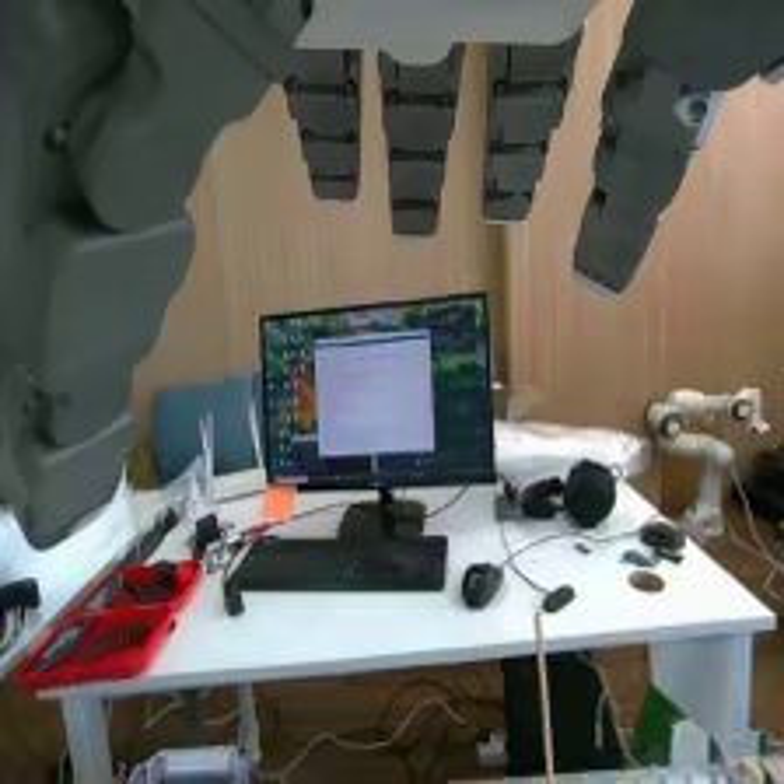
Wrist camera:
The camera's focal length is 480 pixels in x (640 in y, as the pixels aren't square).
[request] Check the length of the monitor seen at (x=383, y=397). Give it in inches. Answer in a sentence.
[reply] It comes to about 21.2 inches.
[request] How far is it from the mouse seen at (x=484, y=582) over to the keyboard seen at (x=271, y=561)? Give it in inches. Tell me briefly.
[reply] Looks like 18.2 inches.
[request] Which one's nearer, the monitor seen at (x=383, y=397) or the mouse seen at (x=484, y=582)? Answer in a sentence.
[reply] That would be the mouse.
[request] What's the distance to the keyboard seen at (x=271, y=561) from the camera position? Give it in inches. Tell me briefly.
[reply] Roughly 40.5 inches from the viewpoint.
